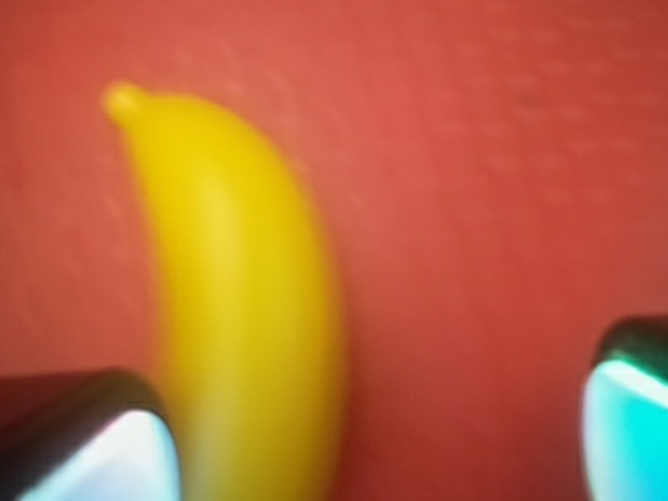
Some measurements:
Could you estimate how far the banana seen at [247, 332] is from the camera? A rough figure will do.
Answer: It's roughly 9 cm from the lens.
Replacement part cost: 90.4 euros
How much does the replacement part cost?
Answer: The replacement part costs 90.4 euros.
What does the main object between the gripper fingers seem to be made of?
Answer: It looks like it is made of smooth plastic.
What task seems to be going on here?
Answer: The gripper seems to be getting ready to pick up the banana.
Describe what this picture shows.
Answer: A blurry close-up shows a yellow banana, probably a toy, on a red surface, with two gripper fingertips at the lower edges.
